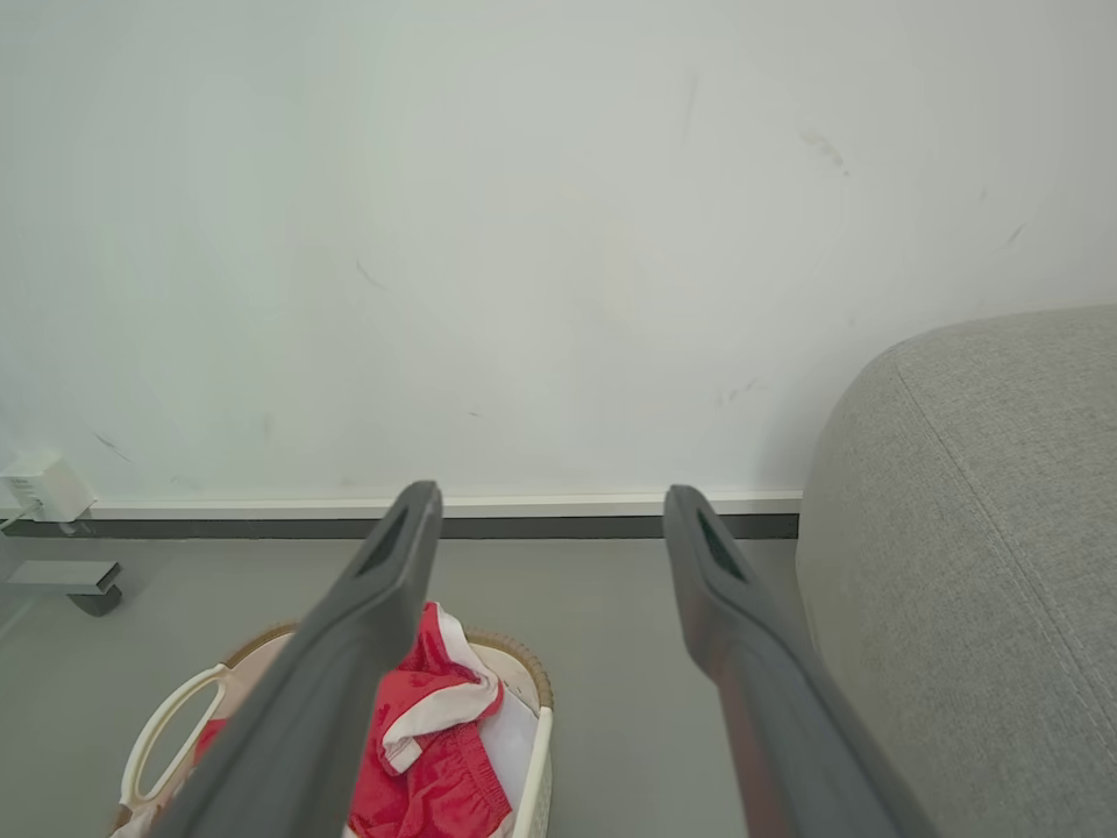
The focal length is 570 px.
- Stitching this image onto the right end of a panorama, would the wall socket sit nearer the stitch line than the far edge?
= yes
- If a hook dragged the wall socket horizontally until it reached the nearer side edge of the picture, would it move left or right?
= left
